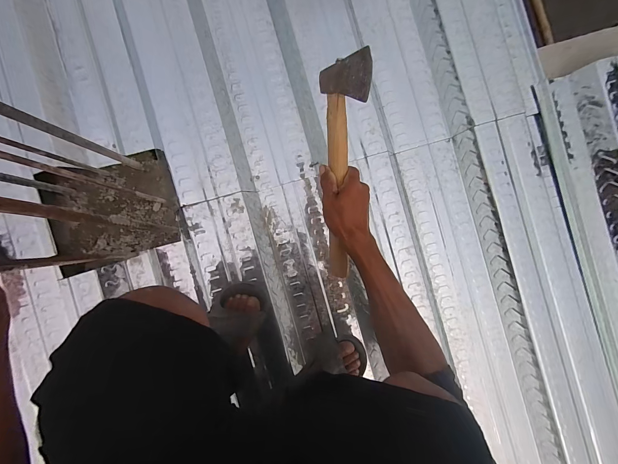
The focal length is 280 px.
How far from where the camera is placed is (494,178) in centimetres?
62.7

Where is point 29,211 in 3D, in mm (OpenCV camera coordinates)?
(-263, -20, 263)

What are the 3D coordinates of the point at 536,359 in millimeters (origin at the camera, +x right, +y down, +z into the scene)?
(513, 287, 631)

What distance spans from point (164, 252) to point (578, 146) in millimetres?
1031

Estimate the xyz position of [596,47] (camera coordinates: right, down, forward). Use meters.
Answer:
(0.732, -0.470, 0.714)

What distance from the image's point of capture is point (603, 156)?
0.675m

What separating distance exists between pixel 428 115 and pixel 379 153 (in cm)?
17.8

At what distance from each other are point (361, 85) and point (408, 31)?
467mm

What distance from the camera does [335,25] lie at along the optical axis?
619 millimetres

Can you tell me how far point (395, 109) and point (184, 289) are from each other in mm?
638

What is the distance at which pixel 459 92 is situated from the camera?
63.8 cm

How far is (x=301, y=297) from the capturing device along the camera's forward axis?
647mm

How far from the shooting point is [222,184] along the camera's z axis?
587 mm

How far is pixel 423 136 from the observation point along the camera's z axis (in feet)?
2.185

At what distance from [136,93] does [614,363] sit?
128.9 centimetres

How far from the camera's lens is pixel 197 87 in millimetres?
592

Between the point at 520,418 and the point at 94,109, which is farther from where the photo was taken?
the point at 520,418

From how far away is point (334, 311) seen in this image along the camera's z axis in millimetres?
648

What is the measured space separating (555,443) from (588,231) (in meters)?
0.499

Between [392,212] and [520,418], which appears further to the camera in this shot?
[520,418]

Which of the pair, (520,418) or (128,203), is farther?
(520,418)
